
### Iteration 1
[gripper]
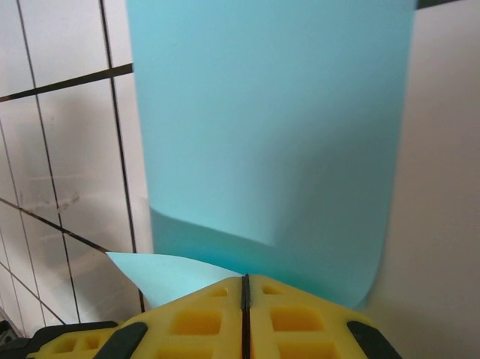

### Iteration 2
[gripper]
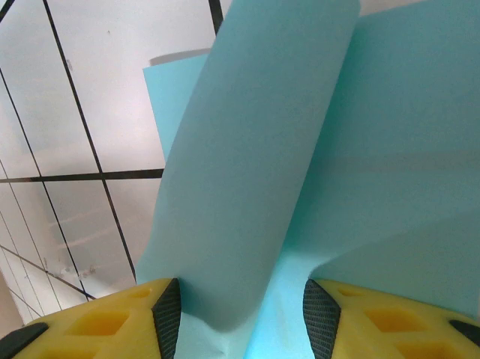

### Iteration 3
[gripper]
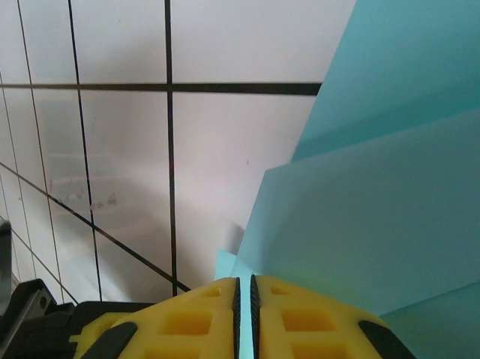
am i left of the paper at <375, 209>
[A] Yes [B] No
[A]
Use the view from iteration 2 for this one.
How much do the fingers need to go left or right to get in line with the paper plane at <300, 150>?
right by 1.3 cm
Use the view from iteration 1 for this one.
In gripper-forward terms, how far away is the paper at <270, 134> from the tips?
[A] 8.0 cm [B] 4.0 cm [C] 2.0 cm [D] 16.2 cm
[C]
